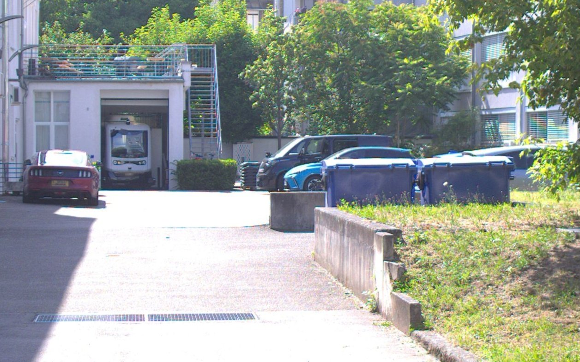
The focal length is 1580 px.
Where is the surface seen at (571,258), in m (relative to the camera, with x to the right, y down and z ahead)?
(2.51, 0.69, 14.18)

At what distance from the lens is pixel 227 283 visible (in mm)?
17811

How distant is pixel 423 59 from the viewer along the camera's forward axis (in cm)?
6115

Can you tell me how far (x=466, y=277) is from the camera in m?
14.1

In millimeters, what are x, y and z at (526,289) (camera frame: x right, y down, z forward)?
(2018, 920, 13544)

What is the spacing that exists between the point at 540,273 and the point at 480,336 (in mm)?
1652

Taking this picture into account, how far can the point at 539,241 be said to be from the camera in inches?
582

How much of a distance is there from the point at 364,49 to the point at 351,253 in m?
44.5

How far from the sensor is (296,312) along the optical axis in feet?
49.9

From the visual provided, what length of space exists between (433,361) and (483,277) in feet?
6.93

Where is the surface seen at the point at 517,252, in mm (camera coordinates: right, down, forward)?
(2090, 650, 14567)

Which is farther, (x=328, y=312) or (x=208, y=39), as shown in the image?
(x=208, y=39)

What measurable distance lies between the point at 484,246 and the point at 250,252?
7992mm

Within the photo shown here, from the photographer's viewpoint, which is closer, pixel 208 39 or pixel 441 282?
pixel 441 282

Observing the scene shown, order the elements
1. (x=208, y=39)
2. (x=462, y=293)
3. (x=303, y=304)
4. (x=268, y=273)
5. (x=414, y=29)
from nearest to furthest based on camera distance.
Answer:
(x=462, y=293)
(x=303, y=304)
(x=268, y=273)
(x=414, y=29)
(x=208, y=39)

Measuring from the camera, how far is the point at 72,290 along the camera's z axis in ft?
56.3

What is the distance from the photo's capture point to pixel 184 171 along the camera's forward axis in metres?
56.5

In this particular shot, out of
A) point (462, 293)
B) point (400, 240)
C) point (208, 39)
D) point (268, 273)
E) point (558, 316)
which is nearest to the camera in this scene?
point (558, 316)

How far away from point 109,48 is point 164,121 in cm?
907

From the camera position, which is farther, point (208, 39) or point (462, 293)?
point (208, 39)

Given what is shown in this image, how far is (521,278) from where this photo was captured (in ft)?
45.6

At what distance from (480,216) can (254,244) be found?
6.66 m

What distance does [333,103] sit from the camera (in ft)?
207
